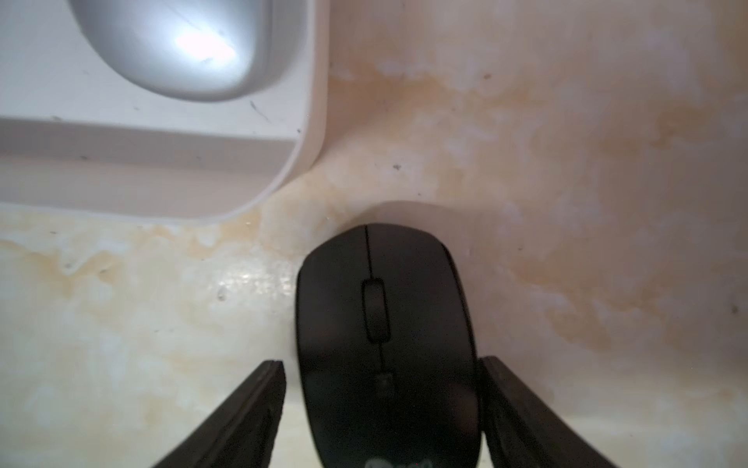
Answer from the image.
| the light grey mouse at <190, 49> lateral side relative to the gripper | left |
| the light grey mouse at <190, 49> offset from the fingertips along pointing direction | 2.1 cm |
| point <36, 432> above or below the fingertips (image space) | below |
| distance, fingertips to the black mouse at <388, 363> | 2.1 cm |
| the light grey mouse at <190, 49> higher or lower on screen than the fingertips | higher |
